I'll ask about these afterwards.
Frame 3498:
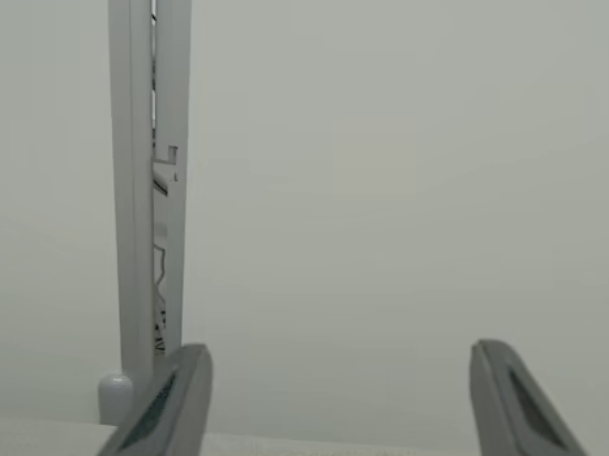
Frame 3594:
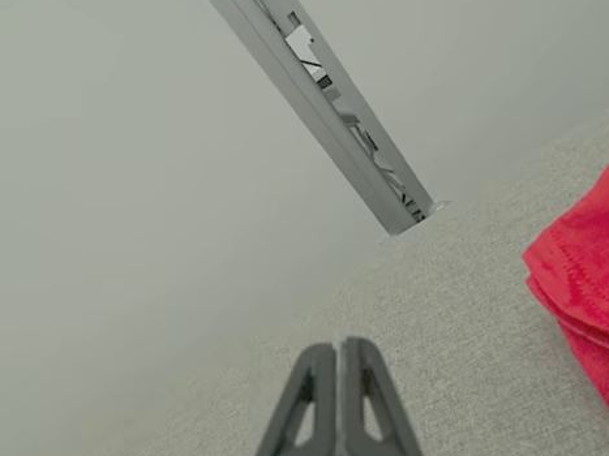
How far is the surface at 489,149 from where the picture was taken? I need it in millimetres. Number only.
715
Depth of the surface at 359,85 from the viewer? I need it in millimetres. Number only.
698
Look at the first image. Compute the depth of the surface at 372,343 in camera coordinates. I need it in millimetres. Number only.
706
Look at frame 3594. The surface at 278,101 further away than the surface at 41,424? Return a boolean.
False
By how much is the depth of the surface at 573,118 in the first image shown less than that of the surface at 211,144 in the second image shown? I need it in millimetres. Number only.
97
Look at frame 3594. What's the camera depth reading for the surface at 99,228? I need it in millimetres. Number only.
770
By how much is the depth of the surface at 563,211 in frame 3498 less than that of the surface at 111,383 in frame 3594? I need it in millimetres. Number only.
206
